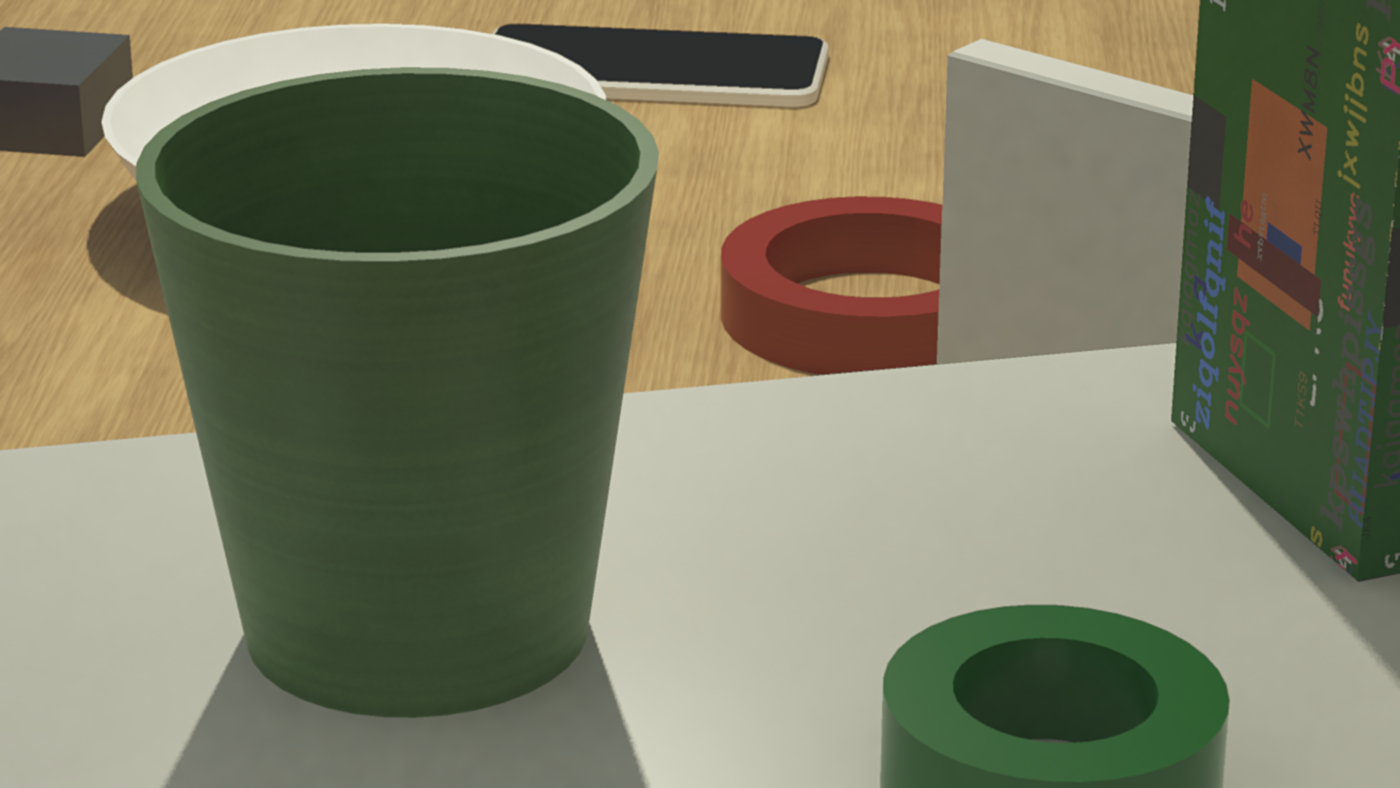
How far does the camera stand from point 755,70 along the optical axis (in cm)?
141.4

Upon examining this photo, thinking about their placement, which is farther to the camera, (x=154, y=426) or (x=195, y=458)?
(x=154, y=426)

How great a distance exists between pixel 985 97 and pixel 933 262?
0.397 m

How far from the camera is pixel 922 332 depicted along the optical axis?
115.6cm

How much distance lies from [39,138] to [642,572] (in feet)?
2.637

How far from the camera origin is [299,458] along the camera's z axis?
0.527 metres

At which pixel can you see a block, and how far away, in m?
(58, 88), 1.336 m

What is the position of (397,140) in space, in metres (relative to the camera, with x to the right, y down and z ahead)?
(-0.052, -0.044, 0.579)

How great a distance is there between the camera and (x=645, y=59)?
1426mm

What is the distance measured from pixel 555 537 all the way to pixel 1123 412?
0.154 m

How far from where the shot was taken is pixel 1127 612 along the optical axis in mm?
584

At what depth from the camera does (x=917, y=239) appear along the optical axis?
48.55 inches

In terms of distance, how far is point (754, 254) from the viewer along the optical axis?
1.199m

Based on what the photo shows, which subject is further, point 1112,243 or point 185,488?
point 1112,243

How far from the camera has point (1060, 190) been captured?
2.729 feet

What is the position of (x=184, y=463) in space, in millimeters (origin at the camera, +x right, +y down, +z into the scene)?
(-97, 13, 635)

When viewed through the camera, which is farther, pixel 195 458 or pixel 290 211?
pixel 195 458

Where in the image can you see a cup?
[406, 376]

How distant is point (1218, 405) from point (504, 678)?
0.157 m
